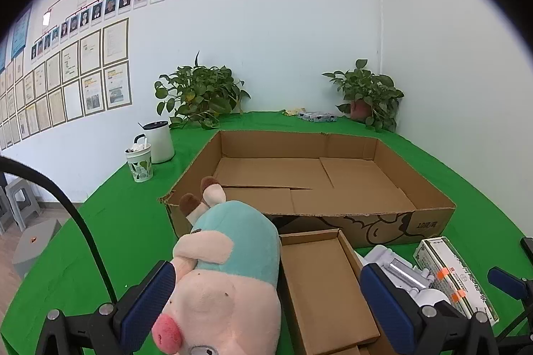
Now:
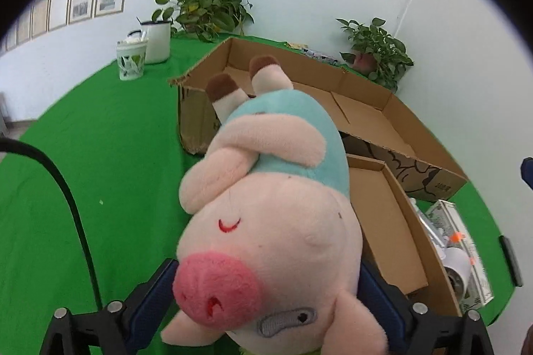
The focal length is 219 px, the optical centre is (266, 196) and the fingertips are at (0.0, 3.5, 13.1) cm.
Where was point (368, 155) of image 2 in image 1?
[322, 227]
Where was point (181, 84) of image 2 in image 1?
[166, 201]
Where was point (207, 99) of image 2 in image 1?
[182, 214]
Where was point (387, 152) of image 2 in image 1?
[343, 218]
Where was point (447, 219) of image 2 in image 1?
[431, 257]
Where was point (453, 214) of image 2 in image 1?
[440, 250]
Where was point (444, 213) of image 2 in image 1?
[428, 252]
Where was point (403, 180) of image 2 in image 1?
[375, 234]
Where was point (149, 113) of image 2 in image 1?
[157, 216]
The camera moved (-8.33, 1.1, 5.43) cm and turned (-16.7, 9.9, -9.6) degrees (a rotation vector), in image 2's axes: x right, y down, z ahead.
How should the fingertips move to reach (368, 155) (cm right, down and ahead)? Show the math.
Match in image 1: (322, 227)
Lens distortion: too large to triangulate
Estimated depth ≈ 21.7 cm
Right of the camera ≈ 11.1 cm
Down from the camera ≈ -4.5 cm
Offset = (right, down, depth) − fingertips = (11.1, -4.5, 21.7) − (0.0, 3.5, 13.1) = (11.1, -8.0, 8.6) cm
If I closed now, would that point be between the fingertips? no
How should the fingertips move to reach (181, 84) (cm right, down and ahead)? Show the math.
Match in image 1: (166, 201)
Lens distortion: noticeable, but triangulation still works here
Without the rotation = (166, 201) rotated by (16.7, -9.9, 9.6) degrees = (115, 109)
Disparity in x = 115 − 181 = -66 px
Pixels from centre = 115 − 266 = -151 px
Depth = (focal length × move right − pixels from centre × move ahead) / disparity = (219 × (-8.33) − (-151) × 5.43) / (-66) = (-1824.27 − (-819.93)) / (-66) = -1004.34 / (-66) = 15.2 cm
Right of the camera ≈ -6.9 cm
Down from the camera ≈ -9.2 cm
Offset = (right, down, depth) − fingertips = (-6.9, -9.2, 15.2) − (0.0, 3.5, 13.1) = (-6.9, -12.7, 2.1) cm
If I closed now, would that point be between the fingertips? no
